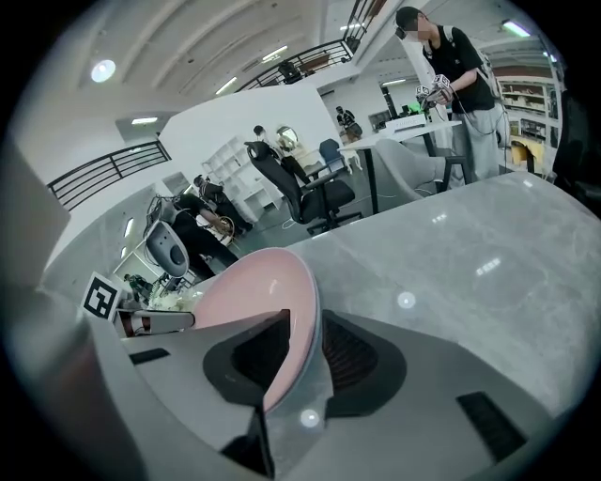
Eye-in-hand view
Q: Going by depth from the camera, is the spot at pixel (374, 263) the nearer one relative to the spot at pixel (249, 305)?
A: yes
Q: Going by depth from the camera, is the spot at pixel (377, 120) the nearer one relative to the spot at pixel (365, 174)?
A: no
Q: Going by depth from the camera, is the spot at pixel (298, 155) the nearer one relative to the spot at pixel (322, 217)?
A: no
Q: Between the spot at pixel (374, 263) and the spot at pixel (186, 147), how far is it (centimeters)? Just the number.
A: 457
